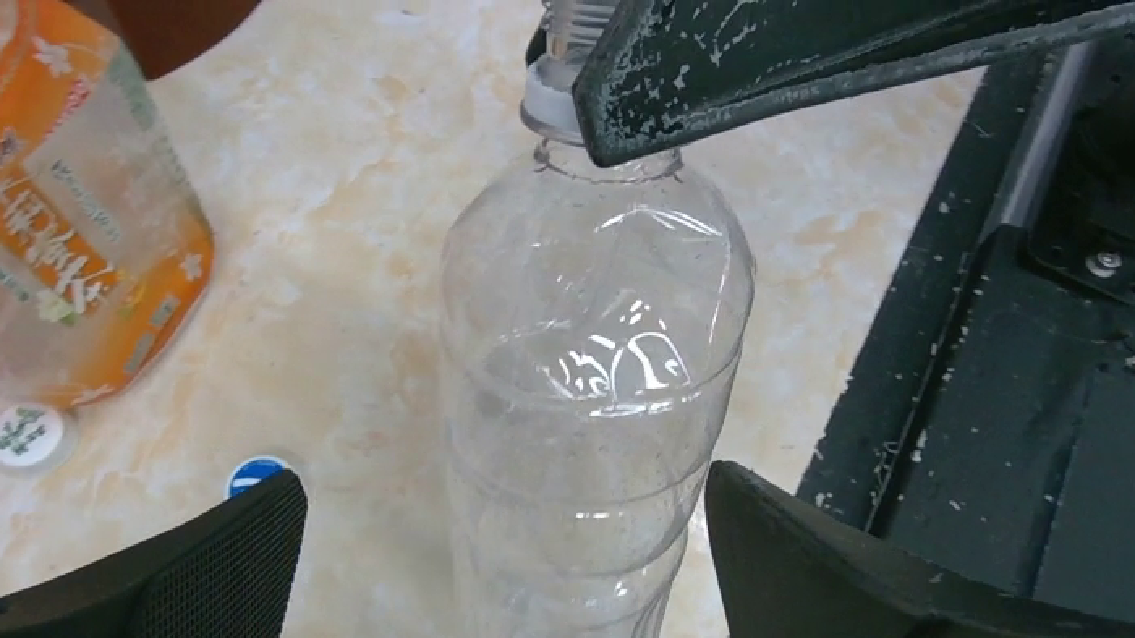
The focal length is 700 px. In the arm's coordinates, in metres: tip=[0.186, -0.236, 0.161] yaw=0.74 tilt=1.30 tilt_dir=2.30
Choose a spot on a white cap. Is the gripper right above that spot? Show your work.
White cap: at (28, 434)
Where the gripper would land: (506, 479)
Gap right in the image ≈ -0.192 m
Gap up in the image ≈ 0.056 m
Image right, in the arm's axes = (cos(yaw), sin(yaw)) = (cos(0.74), sin(0.74)) = (0.738, 0.674)
Image up, in the arm's axes = (-sin(yaw), cos(yaw)) = (-0.674, 0.738)
Move = gap right · image right + gap up · image up = -0.192 · (0.738, 0.674) + 0.056 · (-0.674, 0.738) = (-0.179, -0.088) m
Goal = tip + move = (0.186, -0.236) + (-0.179, -0.088) = (0.007, -0.324) m
Distance to move = √((-0.179)² + (-0.088)²) = 0.199 m
Lined up (within 0.02 m)? 0.199 ≥ 0.02, so no
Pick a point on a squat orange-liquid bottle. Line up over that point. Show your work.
Squat orange-liquid bottle: at (2, 211)
Where the gripper would land: (506, 479)
Gap right in the image ≈ -0.151 m
Gap up in the image ≈ 0.091 m
Image right, in the arm's axes = (cos(yaw), sin(yaw)) = (cos(0.74), sin(0.74)) = (0.738, 0.674)
Image up, in the arm's axes = (-sin(yaw), cos(yaw)) = (-0.674, 0.738)
Move = gap right · image right + gap up · image up = -0.151 · (0.738, 0.674) + 0.091 · (-0.674, 0.738) = (-0.173, -0.035) m
Goal = tip + move = (0.186, -0.236) + (-0.173, -0.035) = (0.013, -0.271) m
Distance to move = √((-0.173)² + (-0.035)²) = 0.177 m
Lined up before moving (within 0.02 m)? 0.177 ≥ 0.02, so no
